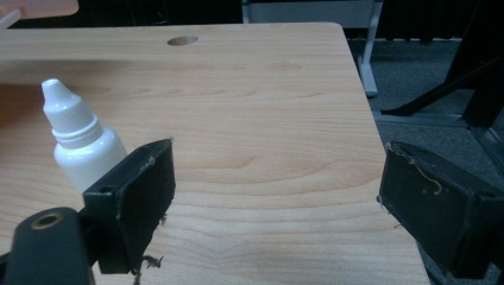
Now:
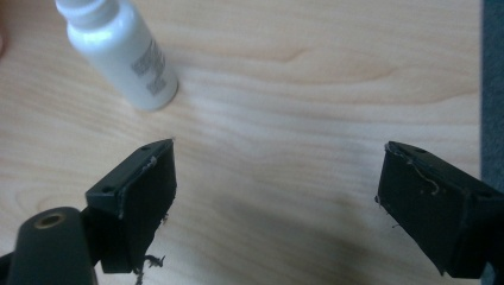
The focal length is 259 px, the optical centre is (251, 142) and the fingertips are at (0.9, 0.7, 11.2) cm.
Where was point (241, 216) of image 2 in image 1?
out of view
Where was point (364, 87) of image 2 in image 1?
[306, 180]
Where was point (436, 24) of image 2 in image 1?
[348, 131]
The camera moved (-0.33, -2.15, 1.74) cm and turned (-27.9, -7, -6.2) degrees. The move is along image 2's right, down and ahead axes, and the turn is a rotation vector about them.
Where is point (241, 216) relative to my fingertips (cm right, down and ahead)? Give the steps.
Match in image 1: out of view, so can't triangulate
Depth by eye ≈ 11.9 cm
Right of the camera = (x − centre x) × depth / focal length = (241 − 251) × 11.9 / 259 = -0.5 cm
Down from the camera = (y − centre y) × depth / focal length = (216 − 142) × 11.9 / 259 = 3.4 cm
Offset = (right, down, depth) − fingertips = (-0.5, 3.4, 11.9) − (0.9, 0.7, 11.2) = (-1.4, 2.7, 0.7) cm
Would closing now pinch that exact spot? no
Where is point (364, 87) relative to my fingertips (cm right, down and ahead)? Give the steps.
Match in image 1: (306, 180)
Lens distortion: small
Corrected for the turn = (306, 180) rotated by (27.9, 7, 6.2) degrees = (346, 57)
Parallax in y = 57 − 87 = -30 px
Pixels from centre = 57 − 142 = -85 px
Depth = (focal length × move down − pixels from centre × move ahead) / parallax = (259 × (-2.15) − (-85) × 1.74) / (-30) = (-556.85 − (-147.9)) / (-30) = -408.95 / (-30) = 13.6 cm
Right of the camera = (x − centre x) × depth / focal length = (364 − 251) × 13.6 / 259 = 5.9 cm
Down from the camera = (y − centre y) × depth / focal length = (87 − 142) × 13.6 / 259 = -2.9 cm
Offset = (right, down, depth) − fingertips = (5.9, -2.9, 13.6) − (0.9, 0.7, 11.2) = (5.0, -3.6, 2.4) cm
Would closing now pinch that exact spot? no
